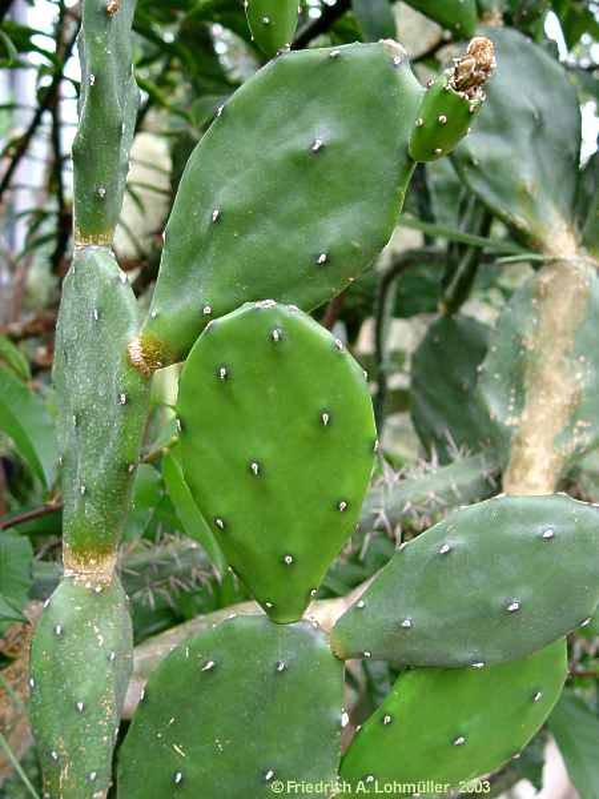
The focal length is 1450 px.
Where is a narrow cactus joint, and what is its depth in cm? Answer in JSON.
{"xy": [264, 473], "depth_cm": 64.9}
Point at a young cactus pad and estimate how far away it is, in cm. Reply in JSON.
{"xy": [288, 191], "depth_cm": 68.0}
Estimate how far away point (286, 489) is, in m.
0.652
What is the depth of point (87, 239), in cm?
70.3
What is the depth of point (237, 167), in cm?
68.2
